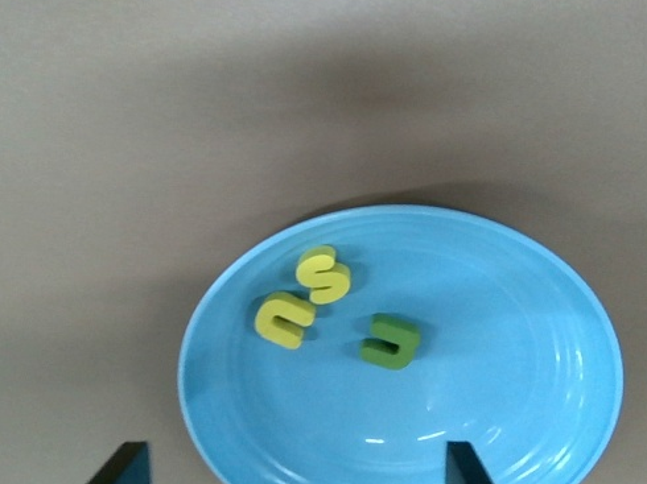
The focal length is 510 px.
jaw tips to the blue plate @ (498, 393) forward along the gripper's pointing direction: 3.1 inches
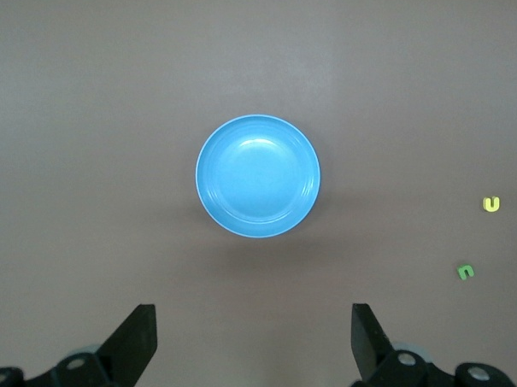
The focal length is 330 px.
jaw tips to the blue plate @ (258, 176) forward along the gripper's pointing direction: 15.1 inches
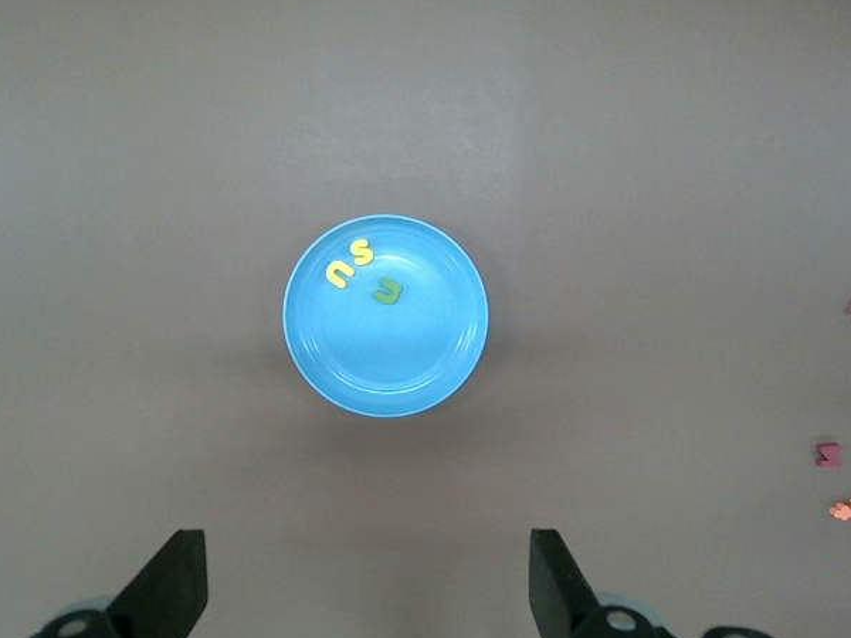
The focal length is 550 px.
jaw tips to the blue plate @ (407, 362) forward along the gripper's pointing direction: 15.4 inches
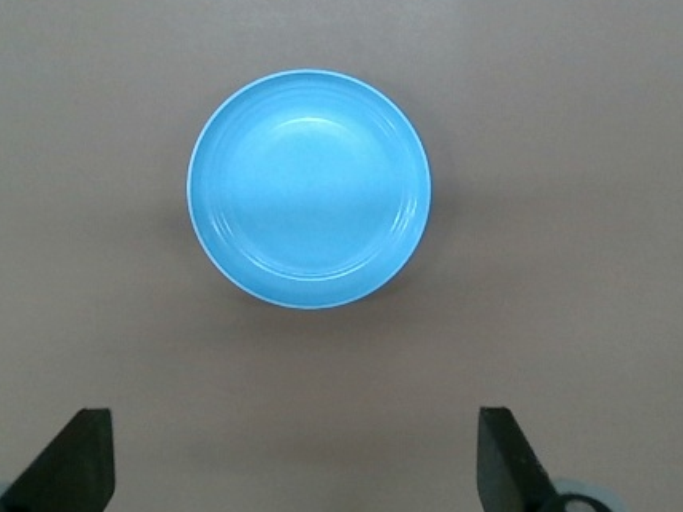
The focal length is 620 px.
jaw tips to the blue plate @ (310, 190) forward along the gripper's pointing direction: 14.1 inches
